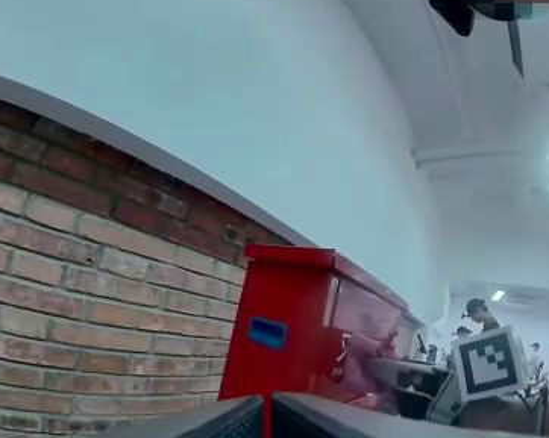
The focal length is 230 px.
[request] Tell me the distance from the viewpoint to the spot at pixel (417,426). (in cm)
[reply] approximately 5.1 centimetres
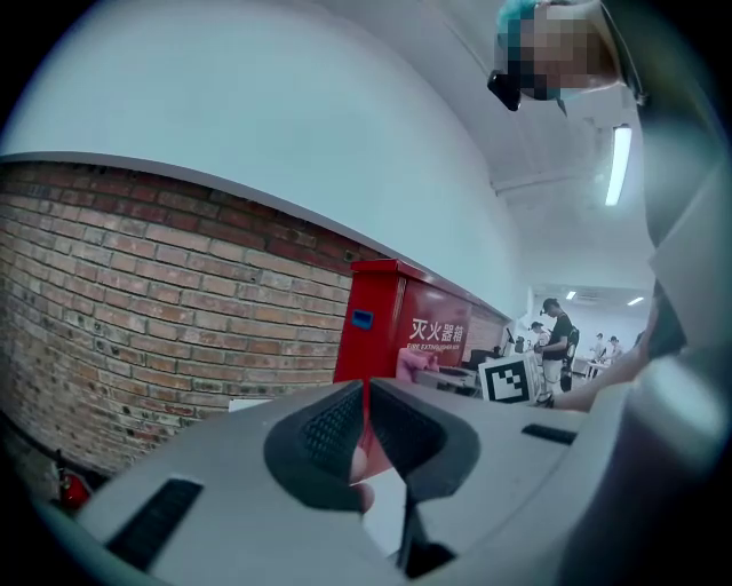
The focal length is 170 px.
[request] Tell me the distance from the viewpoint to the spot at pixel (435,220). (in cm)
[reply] approximately 87.7 centimetres
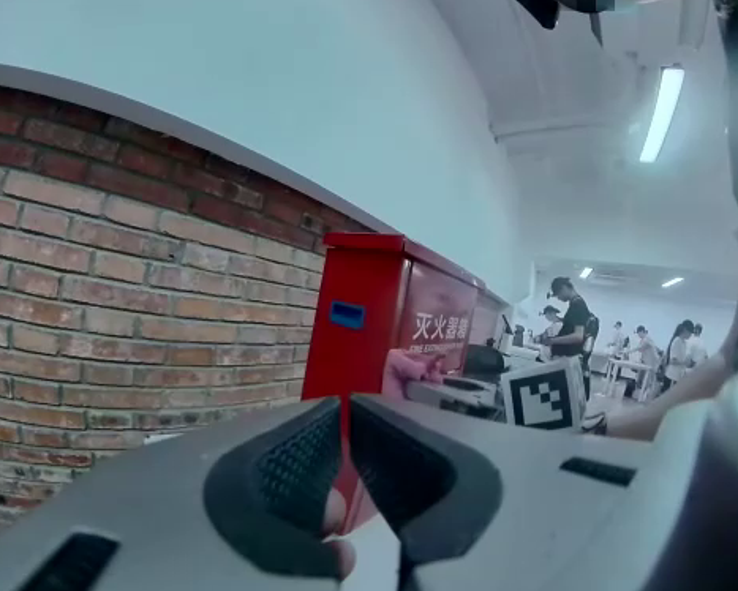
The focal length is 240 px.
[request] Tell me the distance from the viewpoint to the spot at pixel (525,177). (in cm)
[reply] approximately 274.7 centimetres
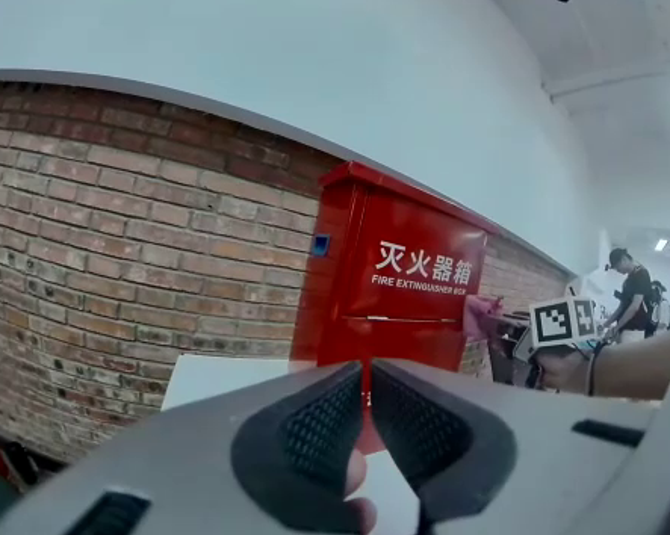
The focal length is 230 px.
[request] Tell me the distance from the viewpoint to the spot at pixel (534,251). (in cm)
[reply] approximately 130.6 centimetres
